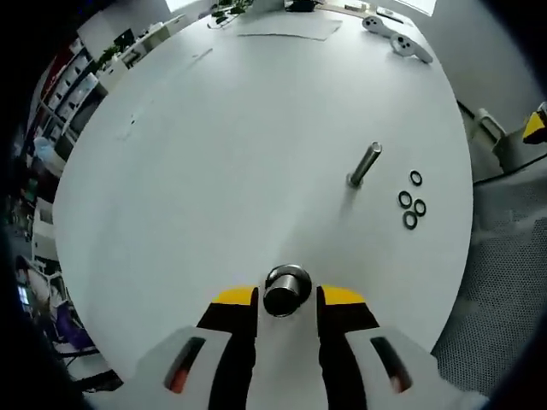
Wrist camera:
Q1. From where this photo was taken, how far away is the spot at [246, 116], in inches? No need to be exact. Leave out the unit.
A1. 8

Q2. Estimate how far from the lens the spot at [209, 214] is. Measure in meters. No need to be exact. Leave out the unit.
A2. 0.17

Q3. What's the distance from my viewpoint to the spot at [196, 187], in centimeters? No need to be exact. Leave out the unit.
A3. 18

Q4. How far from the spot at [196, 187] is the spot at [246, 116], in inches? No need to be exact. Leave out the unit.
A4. 4

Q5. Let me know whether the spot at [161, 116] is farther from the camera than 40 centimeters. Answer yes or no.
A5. No.

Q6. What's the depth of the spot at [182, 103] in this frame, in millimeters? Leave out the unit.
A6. 227

